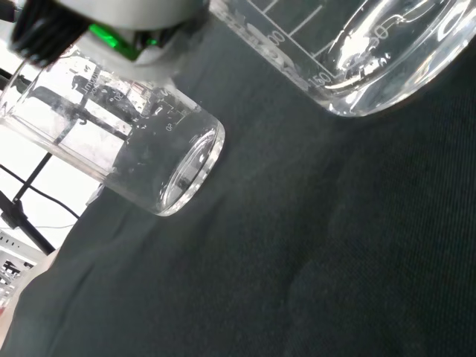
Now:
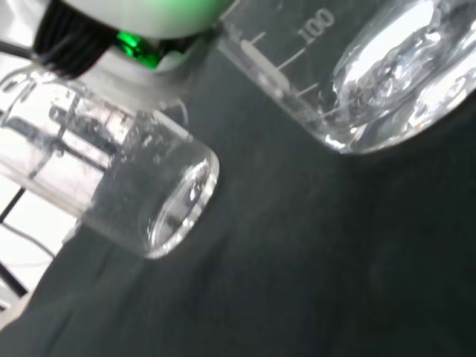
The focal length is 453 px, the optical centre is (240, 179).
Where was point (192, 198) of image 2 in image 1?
[201, 163]
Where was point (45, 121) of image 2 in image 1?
[68, 91]
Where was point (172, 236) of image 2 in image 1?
[181, 197]
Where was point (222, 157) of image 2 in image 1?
[228, 125]
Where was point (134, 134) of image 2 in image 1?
[148, 105]
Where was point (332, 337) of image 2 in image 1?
[298, 274]
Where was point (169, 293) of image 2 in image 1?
[177, 246]
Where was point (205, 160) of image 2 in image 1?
[212, 129]
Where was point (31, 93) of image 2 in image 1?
[55, 66]
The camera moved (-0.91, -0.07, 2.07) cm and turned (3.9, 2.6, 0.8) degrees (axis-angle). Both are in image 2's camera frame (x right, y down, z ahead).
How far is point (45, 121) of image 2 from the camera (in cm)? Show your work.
In image 1: (68, 91)
Lens distortion: small
Corrected for the turn = (68, 91) rotated by (-3.9, -2.6, -0.8) degrees = (45, 124)
Shift in y = 124 - 121 = 3 px, too small to triangulate
Estimated depth ≈ 18.8 cm
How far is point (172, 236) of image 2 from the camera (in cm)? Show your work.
In image 1: (181, 197)
Lens distortion: small
Corrected for the turn = (181, 197) rotated by (-3.9, -2.6, -0.8) degrees = (160, 229)
Shift in x = 160 - 172 = -12 px
Pixels from centre = 160 - 240 = -80 px
Depth = (focal length · move right - pixels from centre · move ahead) / shift = (453 · (-0.91) - (-80) · 2.07) / (-12) = (-412.23 - (-165.6)) / (-12) = -246.63 / (-12) = 20.6 cm
